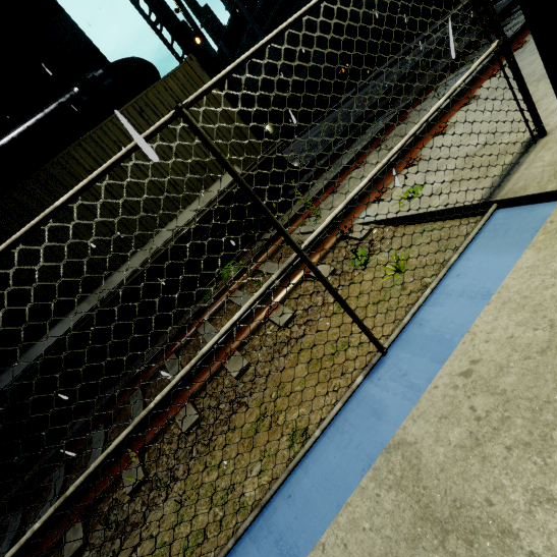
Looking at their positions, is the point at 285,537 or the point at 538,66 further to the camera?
the point at 538,66

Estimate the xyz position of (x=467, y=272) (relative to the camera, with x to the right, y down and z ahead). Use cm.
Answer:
(146, -4, 247)

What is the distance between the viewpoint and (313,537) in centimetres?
175

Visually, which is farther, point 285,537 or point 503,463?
point 285,537

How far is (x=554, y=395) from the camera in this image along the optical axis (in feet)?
4.84

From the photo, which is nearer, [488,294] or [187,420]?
[488,294]

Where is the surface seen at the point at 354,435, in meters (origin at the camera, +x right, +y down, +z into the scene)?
(0.49, 1.01, 2.06)

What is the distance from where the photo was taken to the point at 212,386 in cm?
387

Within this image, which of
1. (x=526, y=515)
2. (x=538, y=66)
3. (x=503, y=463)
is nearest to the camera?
(x=526, y=515)

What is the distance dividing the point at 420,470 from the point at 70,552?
354cm

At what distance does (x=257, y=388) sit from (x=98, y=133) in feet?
22.0

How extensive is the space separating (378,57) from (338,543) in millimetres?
36749

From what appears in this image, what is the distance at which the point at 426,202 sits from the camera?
360cm

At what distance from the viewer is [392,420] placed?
1.96 meters

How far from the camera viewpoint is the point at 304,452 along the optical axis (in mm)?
2163

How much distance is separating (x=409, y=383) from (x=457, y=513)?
2.53 feet

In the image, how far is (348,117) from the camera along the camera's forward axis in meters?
18.6

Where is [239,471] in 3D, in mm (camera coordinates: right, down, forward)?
(-308, 1562, 2602)

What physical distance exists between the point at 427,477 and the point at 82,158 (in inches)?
318

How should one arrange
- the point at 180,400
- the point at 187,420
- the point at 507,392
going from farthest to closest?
the point at 180,400, the point at 187,420, the point at 507,392

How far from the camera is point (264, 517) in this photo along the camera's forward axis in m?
2.06

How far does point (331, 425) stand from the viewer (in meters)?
2.26

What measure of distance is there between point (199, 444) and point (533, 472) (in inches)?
112
